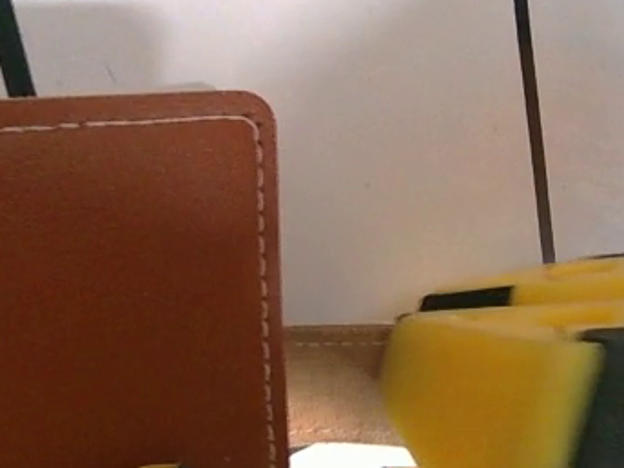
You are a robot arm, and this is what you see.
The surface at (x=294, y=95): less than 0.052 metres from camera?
no

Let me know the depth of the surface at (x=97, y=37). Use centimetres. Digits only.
10.4

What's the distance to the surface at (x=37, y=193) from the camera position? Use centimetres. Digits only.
8.7

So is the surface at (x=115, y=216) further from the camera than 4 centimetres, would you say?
yes

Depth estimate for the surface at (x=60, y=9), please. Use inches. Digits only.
4.0

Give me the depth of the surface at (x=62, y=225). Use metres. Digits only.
0.088

